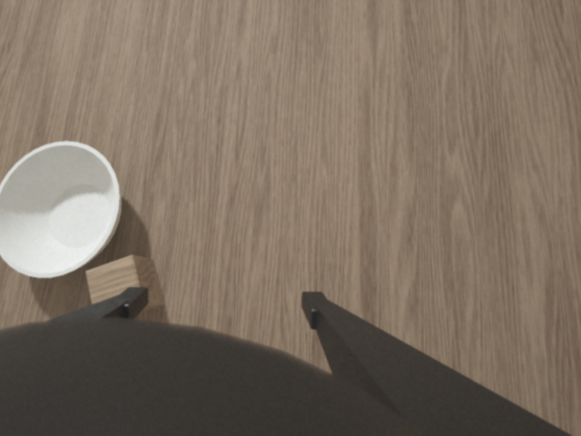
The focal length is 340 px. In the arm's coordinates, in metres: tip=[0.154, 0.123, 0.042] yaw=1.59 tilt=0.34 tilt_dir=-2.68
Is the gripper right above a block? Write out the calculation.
Block: pixel (124, 277)
Where the gripper would land: (253, 296)
Gap right in the image: about -0.080 m
Gap up in the image: about 0.011 m
Image right, in the arm's axes = (cos(yaw), sin(yaw)) = (cos(1.59), sin(1.59)) = (-0.019, 1.000)
Image up, in the arm's axes = (-sin(yaw), cos(yaw)) = (-1.000, -0.019)
Move = gap right * image right + gap up * image up = -0.080 * (-0.019, 1.000) + 0.011 * (-1.000, -0.019) = (-0.009, -0.080) m
Goal = tip + move = (0.154, 0.123) + (-0.009, -0.080) = (0.145, 0.043) m
Length of the move = sqrt((-0.009)^2 + (-0.080)^2) = 0.081 m
Lined up (within 0.02 m)? 0.081 >= 0.02, so no
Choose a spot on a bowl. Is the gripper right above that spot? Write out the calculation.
Bowl: pixel (55, 210)
Where the gripper would land: (253, 296)
Gap right in the image: about -0.161 m
Gap up in the image: about 0.064 m
Image right, in the arm's axes = (cos(yaw), sin(yaw)) = (cos(1.59), sin(1.59)) = (-0.019, 1.000)
Image up, in the arm's axes = (-sin(yaw), cos(yaw)) = (-1.000, -0.019)
Move = gap right * image right + gap up * image up = -0.161 * (-0.019, 1.000) + 0.064 * (-1.000, -0.019) = (-0.061, -0.162) m
Goal = tip + move = (0.154, 0.123) + (-0.061, -0.162) = (0.093, -0.039) m
Length of the move = sqrt((-0.061)^2 + (-0.162)^2) = 0.173 m
Lined up (within 0.02 m)? 0.173 >= 0.02, so no
